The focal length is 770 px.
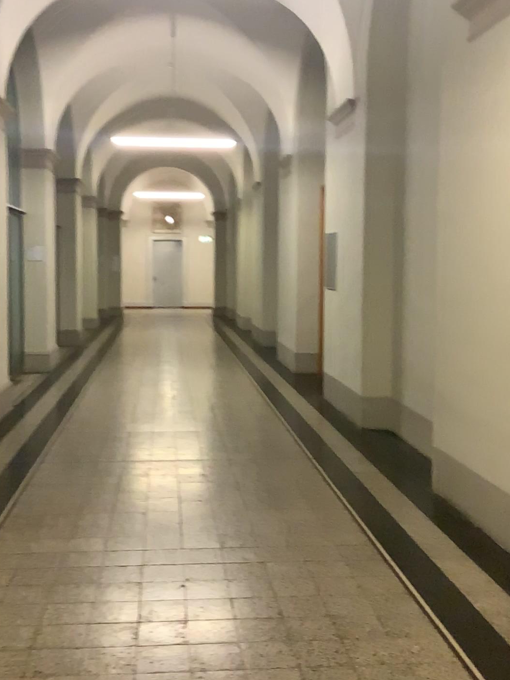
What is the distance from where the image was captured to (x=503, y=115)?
4.08 metres

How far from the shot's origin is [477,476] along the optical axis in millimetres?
4540

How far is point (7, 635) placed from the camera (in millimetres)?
3058

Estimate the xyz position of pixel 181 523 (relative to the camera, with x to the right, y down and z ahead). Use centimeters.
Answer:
(-42, 104, 439)

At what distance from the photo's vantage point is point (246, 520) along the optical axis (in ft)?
14.7

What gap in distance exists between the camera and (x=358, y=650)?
302cm

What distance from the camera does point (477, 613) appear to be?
3350 millimetres

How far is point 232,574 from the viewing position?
12.2 ft

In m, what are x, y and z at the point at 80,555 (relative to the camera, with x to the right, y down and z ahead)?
(-0.88, 1.09, 3.89)

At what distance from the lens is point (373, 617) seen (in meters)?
3.29

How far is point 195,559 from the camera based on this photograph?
3881 millimetres
